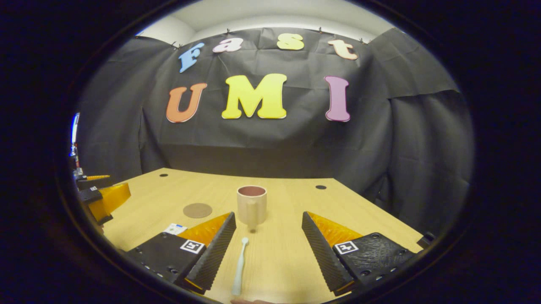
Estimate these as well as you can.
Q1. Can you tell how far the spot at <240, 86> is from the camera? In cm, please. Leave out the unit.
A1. 67.6

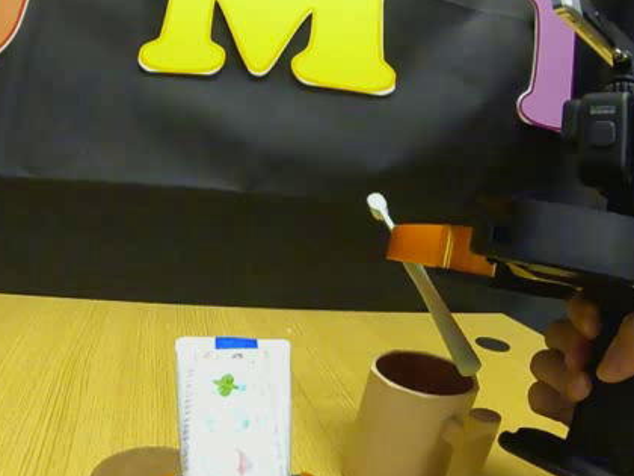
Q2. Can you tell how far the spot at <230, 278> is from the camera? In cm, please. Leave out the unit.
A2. 62.0

